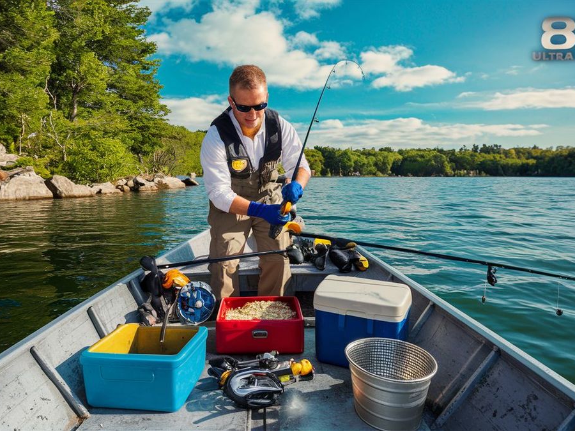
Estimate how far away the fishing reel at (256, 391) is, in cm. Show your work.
Edges: (222, 389), (284, 386)
Physical size ≈ 40.4 cm
Apparent size = √((284 − 222)² + (389 − 386)²) = 62 px
Focal length ≈ 370 px
Depth = focal length × physical size ÷ apparent size = 370 × 40.4 ÷ 62 = 241.1 cm
